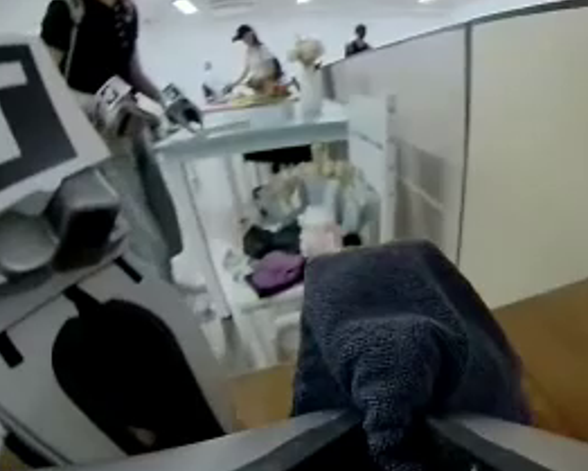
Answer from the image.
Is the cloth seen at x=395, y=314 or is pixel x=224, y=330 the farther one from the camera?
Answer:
pixel x=224, y=330
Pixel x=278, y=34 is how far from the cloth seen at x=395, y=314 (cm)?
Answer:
491 cm
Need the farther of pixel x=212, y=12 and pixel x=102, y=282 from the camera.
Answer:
pixel x=212, y=12
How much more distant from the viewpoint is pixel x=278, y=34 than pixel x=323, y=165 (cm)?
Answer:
324 cm
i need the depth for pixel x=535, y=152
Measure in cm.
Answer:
44 cm
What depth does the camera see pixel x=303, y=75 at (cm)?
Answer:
145 cm
